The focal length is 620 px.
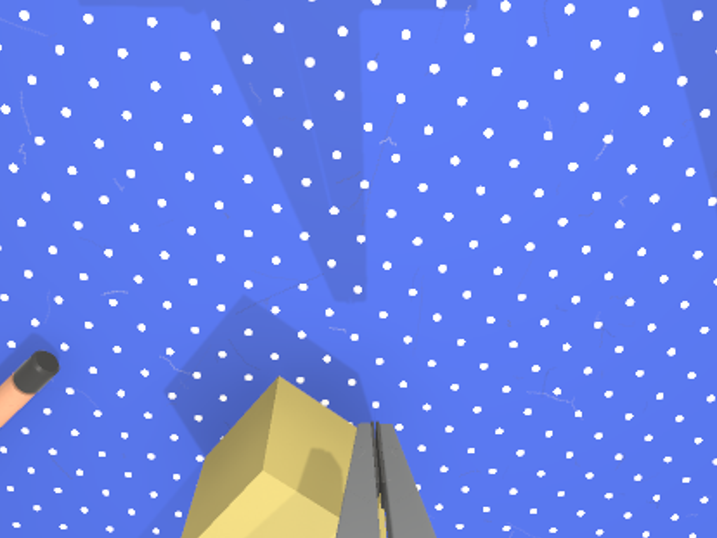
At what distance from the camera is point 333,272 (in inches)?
7.70

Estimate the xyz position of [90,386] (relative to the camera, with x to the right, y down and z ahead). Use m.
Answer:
(-0.092, 0.040, 0.212)

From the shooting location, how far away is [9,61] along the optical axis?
16.6 centimetres

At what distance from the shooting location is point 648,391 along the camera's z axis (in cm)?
21.7

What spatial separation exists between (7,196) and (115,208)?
0.032 meters

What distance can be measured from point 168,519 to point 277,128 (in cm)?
15.5

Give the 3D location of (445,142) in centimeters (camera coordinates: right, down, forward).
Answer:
(2.5, -3.7, 17.9)

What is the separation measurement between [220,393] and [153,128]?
93 mm

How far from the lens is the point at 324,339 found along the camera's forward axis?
206mm

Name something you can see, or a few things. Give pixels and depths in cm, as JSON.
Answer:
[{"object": "cube", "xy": [272, 505], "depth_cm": 17.6}]

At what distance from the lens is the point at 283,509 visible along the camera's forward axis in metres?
0.177

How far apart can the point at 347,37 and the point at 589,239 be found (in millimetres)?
96

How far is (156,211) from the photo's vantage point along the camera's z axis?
18.6cm

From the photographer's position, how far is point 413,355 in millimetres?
209

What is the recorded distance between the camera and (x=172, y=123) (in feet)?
0.573
